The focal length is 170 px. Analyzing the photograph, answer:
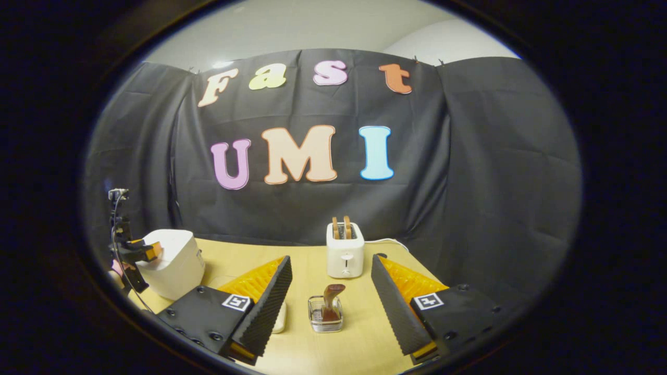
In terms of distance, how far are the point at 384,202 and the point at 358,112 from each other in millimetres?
549

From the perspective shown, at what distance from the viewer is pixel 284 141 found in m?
0.778

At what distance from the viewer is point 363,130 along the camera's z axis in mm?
793

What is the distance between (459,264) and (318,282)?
2.700 feet

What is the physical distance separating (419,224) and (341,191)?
505 millimetres

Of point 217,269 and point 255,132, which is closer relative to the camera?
point 217,269

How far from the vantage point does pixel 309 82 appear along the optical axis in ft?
2.435

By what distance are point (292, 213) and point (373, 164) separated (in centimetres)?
50.4

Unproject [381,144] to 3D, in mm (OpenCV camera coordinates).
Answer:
(252, -273, 802)

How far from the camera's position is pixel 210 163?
77.8 centimetres

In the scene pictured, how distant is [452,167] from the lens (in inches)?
31.77

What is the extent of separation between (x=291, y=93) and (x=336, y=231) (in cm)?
81.4

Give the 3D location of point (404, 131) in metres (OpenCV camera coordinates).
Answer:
(0.392, -0.371, 0.798)

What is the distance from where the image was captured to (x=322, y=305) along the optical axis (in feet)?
1.012

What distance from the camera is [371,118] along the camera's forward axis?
2.591ft

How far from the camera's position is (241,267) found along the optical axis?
547mm

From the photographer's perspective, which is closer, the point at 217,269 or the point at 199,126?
the point at 217,269

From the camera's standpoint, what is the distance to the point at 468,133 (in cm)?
66.2

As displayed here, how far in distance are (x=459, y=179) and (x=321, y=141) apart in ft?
2.669

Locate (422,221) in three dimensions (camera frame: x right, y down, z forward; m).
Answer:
(0.520, 0.194, 0.850)

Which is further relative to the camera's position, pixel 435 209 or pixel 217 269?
pixel 435 209
